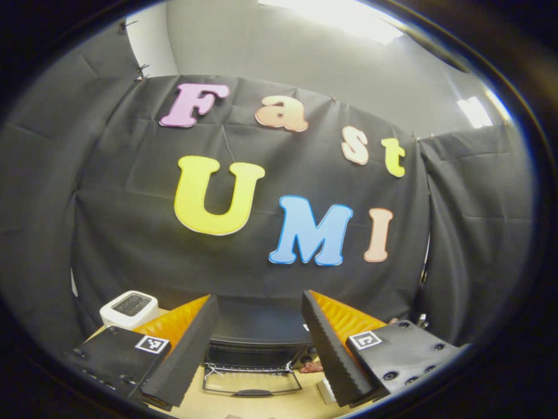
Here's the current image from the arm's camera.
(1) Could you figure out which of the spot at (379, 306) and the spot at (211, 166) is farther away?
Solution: the spot at (379, 306)
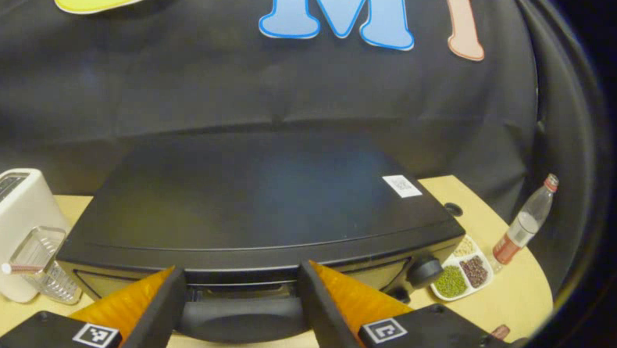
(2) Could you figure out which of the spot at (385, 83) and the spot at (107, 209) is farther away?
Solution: the spot at (385, 83)
